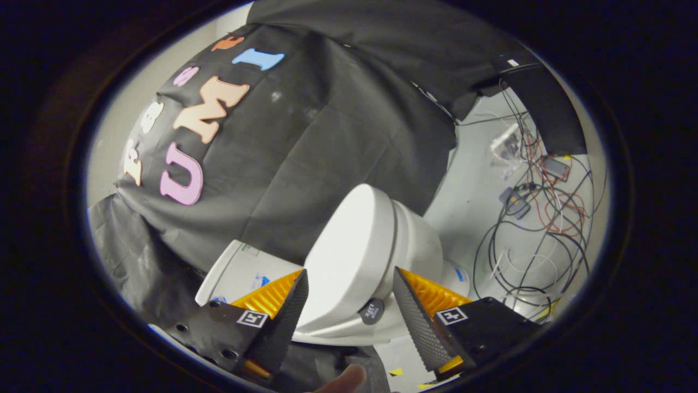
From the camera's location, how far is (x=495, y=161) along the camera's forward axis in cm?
51.1

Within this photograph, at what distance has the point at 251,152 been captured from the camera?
647 millimetres

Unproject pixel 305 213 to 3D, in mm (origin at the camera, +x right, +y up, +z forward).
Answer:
(-207, -46, 750)

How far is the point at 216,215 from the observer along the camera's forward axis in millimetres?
653

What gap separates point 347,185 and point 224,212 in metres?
0.586

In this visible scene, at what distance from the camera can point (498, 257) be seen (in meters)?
0.367

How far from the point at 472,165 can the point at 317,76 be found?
858 millimetres

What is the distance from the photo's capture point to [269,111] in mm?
622

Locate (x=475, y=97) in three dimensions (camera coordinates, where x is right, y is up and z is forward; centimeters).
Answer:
(75.1, 74.6, 70.8)

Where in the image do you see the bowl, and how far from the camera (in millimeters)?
[422, 245], 243 millimeters

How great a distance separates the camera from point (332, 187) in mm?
753

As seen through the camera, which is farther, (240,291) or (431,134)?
(431,134)

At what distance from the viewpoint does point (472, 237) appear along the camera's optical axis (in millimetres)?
503

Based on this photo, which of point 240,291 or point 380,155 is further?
point 380,155

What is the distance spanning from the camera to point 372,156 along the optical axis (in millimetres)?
760

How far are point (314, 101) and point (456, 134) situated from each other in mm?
767

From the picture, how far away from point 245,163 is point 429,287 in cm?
79.7

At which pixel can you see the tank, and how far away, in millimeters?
(240, 270), 447 millimeters

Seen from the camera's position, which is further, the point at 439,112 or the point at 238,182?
the point at 439,112

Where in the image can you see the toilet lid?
(349, 261)
